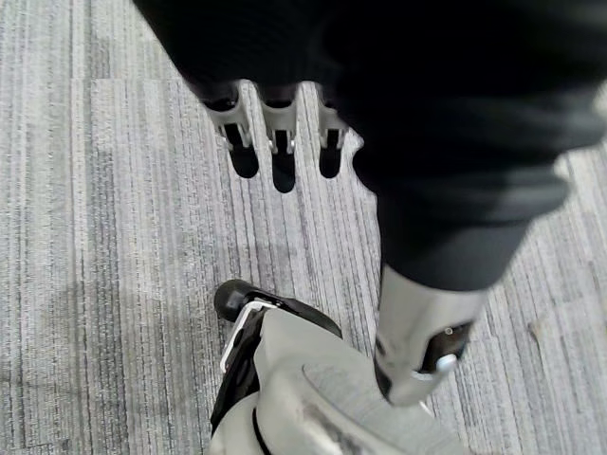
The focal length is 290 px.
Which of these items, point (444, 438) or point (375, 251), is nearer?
point (444, 438)

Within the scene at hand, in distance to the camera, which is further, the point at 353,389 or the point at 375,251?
the point at 375,251

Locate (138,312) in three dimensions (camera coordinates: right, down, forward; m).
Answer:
(-0.236, 0.103, 0.391)

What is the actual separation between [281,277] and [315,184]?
159 mm

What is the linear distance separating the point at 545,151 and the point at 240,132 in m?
0.136

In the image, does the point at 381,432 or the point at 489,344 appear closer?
the point at 381,432

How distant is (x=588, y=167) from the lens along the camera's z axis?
61.8 cm

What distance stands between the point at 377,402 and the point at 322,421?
28mm

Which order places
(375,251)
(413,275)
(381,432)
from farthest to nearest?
(375,251) → (381,432) → (413,275)

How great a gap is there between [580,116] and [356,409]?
0.118m

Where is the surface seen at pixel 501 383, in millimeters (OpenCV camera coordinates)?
(311, 243, 477)

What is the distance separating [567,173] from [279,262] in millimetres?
624

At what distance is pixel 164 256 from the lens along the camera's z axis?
1.331ft

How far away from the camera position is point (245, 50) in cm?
6.9

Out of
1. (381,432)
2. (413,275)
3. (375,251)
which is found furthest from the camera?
(375,251)

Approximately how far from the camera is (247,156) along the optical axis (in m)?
0.172

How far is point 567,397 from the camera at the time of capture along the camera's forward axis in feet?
1.641

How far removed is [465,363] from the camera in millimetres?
469

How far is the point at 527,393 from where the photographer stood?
484 mm

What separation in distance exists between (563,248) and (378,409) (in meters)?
0.633

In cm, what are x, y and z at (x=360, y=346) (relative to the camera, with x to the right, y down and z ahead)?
(7.2, 16.5, 43.0)

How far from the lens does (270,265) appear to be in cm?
42.6

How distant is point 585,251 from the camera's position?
1.875 ft
